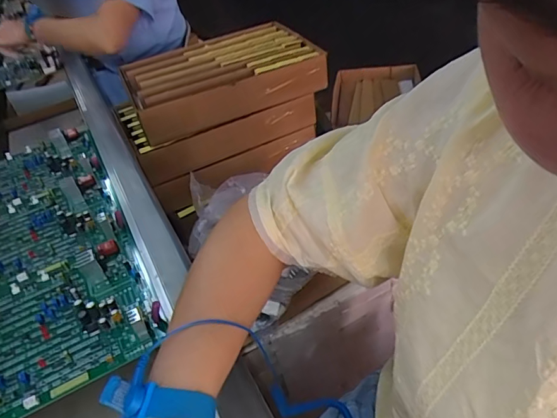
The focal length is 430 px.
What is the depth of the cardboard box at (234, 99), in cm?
84.5
